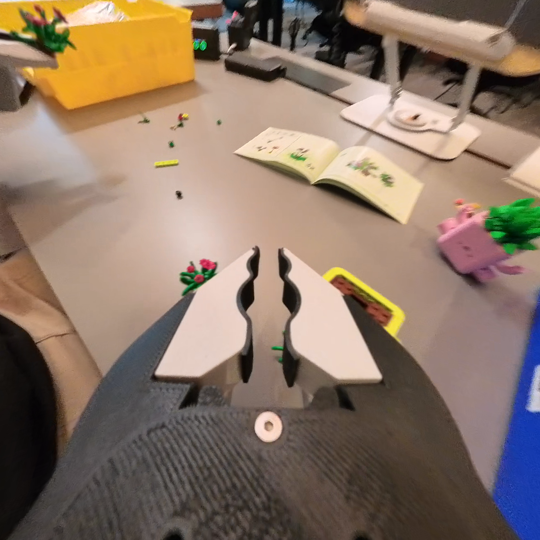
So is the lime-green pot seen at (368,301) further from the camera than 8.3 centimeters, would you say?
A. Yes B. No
A. Yes
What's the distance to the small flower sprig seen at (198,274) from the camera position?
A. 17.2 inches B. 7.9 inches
B. 7.9 inches
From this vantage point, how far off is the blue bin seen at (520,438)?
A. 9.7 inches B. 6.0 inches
B. 6.0 inches
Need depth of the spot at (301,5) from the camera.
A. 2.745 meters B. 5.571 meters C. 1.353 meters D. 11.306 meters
A. 2.745 meters
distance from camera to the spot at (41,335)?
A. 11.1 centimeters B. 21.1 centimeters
B. 21.1 centimeters
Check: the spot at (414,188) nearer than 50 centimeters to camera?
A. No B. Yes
B. Yes
